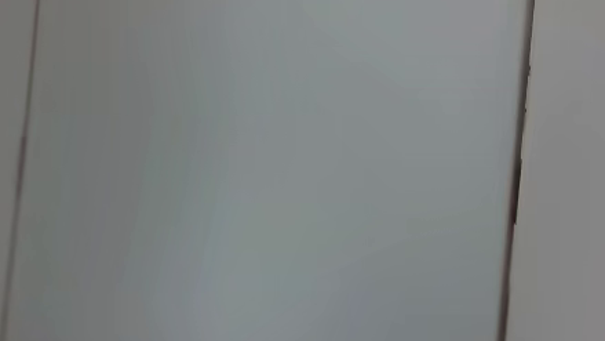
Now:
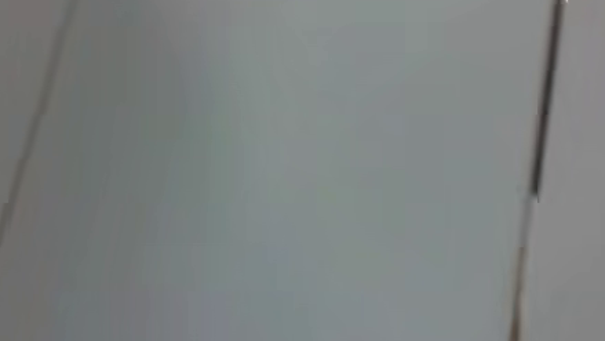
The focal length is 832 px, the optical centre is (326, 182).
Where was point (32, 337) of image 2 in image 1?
[101, 112]
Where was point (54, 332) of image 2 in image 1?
[119, 105]
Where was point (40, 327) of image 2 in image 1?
[106, 103]
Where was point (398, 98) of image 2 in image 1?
out of view
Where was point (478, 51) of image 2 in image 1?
out of view
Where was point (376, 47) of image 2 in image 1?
out of view
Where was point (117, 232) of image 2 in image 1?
[159, 6]
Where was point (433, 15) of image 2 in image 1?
out of view
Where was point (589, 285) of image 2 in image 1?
out of view
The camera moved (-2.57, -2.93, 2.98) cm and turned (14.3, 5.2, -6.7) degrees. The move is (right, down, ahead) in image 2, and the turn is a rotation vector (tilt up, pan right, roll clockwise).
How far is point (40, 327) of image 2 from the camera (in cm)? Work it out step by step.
In image 1: (106, 103)
Lens distortion: small
Corrected for the turn = (106, 103) rotated by (-14.3, -5.2, 6.7) degrees = (21, 282)
Disparity in y = 282 - 327 = -45 px
Pixels from centre = 282 - 182 = 100 px
Depth = (focal length * move down - pixels from centre * move ahead) / disparity = (832 * (-2.93) - 100 * 2.98) / (-45) = (-2437.76 - 298) / (-45) = -2735.76 / (-45) = 60.8 cm
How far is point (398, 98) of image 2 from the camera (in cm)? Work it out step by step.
In image 1: out of view, so can't triangulate
Depth by eye ~ 59.3 cm
